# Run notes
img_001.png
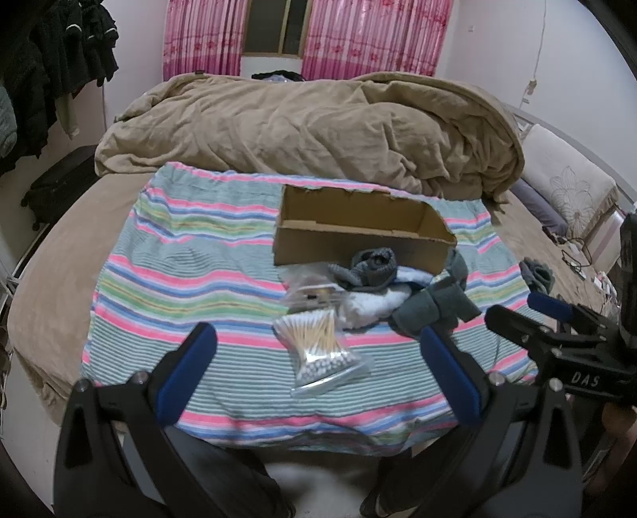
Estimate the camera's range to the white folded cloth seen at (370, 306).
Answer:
Roughly 9.8 inches.
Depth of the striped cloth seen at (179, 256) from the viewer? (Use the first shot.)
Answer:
Roughly 12.5 inches.
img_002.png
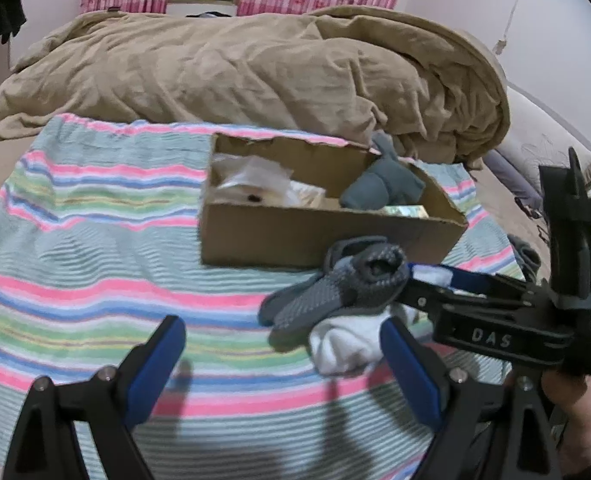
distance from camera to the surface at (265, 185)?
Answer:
Roughly 7.4 inches.
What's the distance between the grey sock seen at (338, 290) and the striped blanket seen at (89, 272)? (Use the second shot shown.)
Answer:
Roughly 7.6 inches.
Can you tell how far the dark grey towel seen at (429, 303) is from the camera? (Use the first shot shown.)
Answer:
Roughly 10.0 inches.
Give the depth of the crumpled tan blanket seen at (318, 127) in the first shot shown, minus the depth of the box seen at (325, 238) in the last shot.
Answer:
11.4 inches.
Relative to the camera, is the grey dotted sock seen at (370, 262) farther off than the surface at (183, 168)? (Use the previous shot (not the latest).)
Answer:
No.
